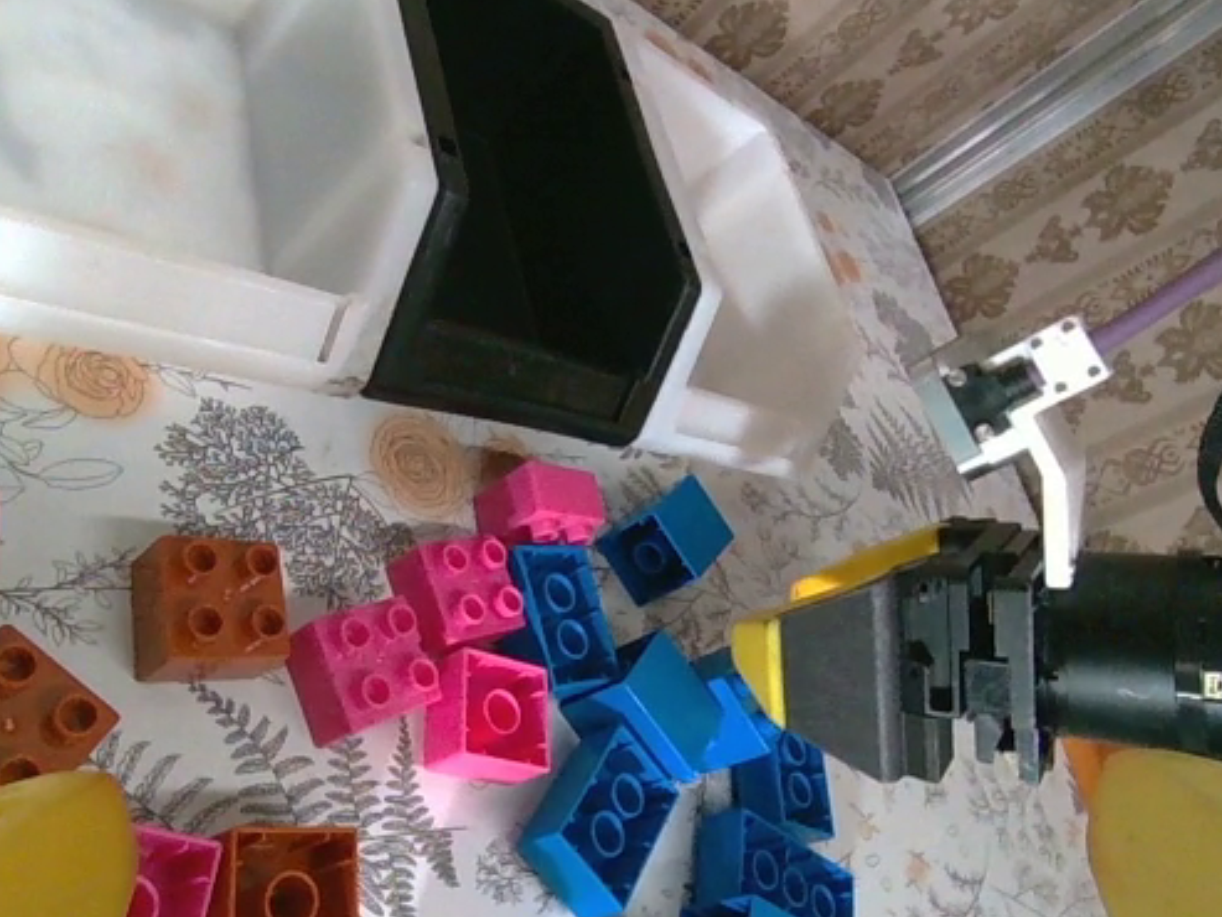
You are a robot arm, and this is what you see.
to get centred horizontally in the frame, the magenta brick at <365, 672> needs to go right.
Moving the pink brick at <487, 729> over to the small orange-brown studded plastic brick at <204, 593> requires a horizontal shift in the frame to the left.
